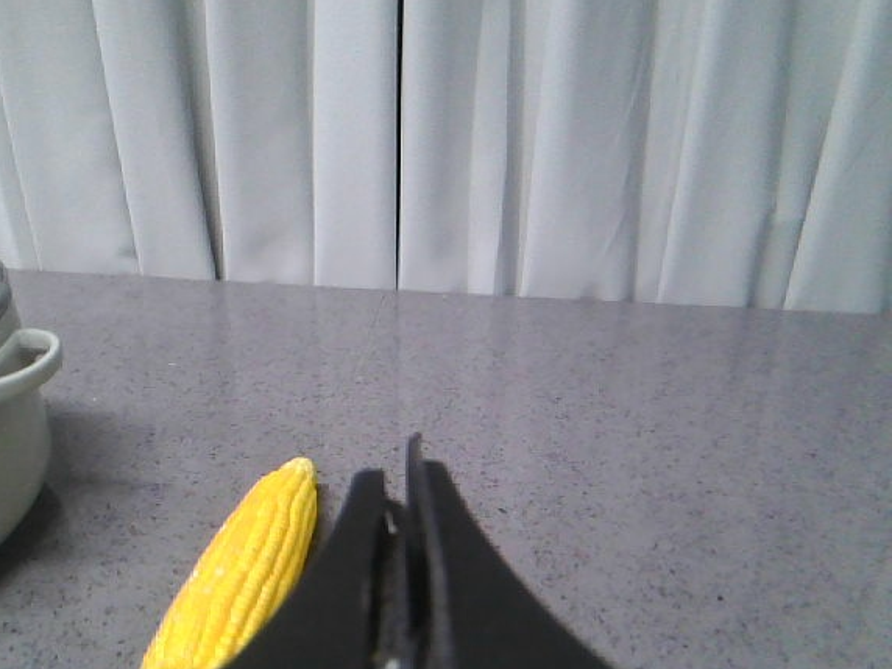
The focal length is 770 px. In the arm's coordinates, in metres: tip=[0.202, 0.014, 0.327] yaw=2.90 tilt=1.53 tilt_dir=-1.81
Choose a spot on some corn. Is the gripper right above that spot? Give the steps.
Corn: pixel (240, 576)
Where the gripper would land: below the image
Gap right in the image: about -0.080 m
Gap up in the image: about 0.185 m
Image right, in the arm's axes = (cos(yaw), sin(yaw)) = (cos(2.90), sin(2.90)) = (-0.971, 0.239)
Image up, in the arm's axes = (-sin(yaw), cos(yaw)) = (-0.239, -0.971)
Move = gap right * image right + gap up * image up = -0.080 * (-0.971, 0.239) + 0.185 * (-0.239, -0.971) = (0.033, -0.199) m
Target = tip + move = (0.202, 0.014) + (0.033, -0.199) = (0.235, -0.185) m
Distance to move = sqrt(0.033^2 + (-0.199)^2) = 0.202 m
Lined up (within 0.02 m)? 0.202 >= 0.02, so no
